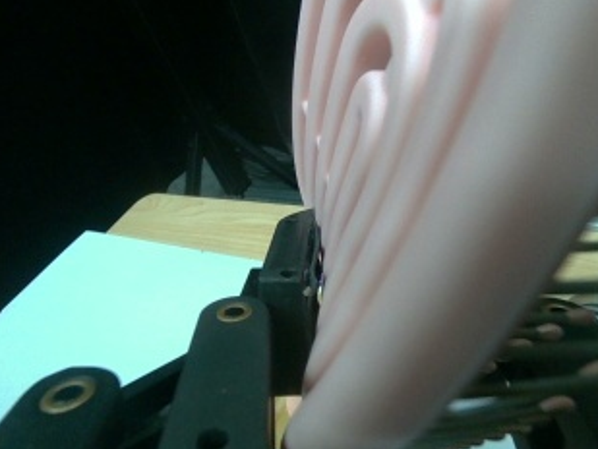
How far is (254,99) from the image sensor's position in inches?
54.52

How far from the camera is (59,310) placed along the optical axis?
436mm

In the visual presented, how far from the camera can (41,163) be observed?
3.486 feet

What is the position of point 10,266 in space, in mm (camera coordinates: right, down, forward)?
(-652, 95, 997)

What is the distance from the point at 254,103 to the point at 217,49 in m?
0.196

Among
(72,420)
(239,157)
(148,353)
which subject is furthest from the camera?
(239,157)

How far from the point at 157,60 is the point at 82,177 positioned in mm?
438

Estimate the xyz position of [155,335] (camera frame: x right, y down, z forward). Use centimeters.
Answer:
(-12.1, 9.5, 36.7)

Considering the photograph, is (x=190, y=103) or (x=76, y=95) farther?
(x=190, y=103)

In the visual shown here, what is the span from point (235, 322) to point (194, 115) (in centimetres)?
143.9

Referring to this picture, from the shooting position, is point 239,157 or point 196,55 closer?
point 196,55

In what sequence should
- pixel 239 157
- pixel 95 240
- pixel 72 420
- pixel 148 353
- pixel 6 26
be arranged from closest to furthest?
pixel 72 420
pixel 148 353
pixel 95 240
pixel 6 26
pixel 239 157

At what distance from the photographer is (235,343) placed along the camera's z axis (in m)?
0.068

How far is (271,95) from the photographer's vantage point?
133.6 centimetres

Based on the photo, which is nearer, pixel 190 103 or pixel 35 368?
pixel 35 368

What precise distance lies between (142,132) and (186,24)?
35.5 centimetres

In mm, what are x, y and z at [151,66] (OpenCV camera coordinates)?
(-463, -500, 1364)

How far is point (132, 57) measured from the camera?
4.260ft

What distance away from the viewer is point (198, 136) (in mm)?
1463

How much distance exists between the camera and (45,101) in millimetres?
1071

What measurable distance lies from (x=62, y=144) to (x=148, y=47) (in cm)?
41.1

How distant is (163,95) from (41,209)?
559mm

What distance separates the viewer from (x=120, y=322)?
393 mm
